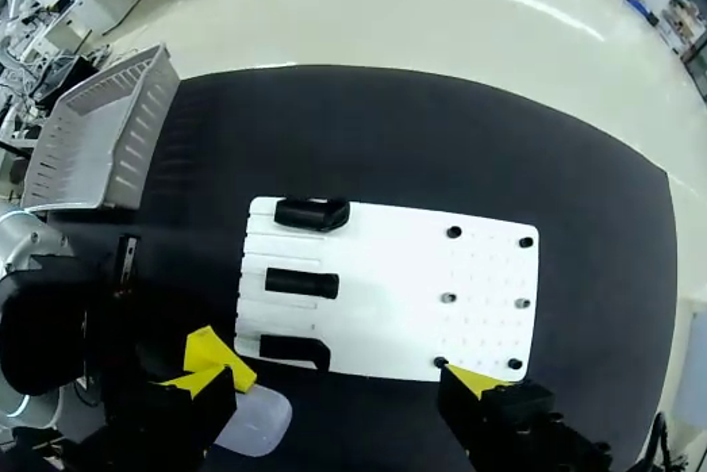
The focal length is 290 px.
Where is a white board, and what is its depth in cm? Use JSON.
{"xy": [387, 326], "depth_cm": 25.2}
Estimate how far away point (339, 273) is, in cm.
25.8
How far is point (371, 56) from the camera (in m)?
0.27
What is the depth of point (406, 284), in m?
0.25
